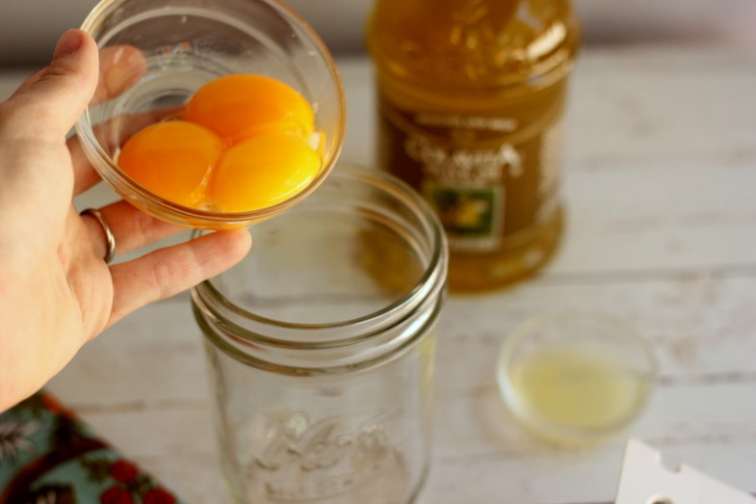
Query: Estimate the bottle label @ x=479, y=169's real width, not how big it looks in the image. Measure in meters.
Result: 0.080
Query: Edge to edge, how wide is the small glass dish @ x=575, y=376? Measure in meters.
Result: 0.067
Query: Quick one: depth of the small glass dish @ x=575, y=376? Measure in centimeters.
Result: 58.6
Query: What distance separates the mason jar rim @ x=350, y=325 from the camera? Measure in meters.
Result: 0.464
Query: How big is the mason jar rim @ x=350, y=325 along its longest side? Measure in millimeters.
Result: 83
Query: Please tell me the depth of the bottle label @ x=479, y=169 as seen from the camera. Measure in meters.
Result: 0.576
